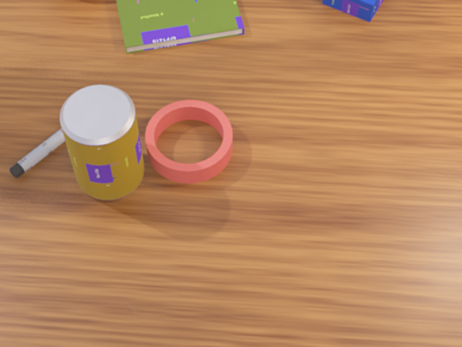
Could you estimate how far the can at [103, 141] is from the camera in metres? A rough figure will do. 0.82
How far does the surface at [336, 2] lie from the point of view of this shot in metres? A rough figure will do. 1.05
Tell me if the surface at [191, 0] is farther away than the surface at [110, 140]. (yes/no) yes
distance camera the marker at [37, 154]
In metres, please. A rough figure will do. 0.93
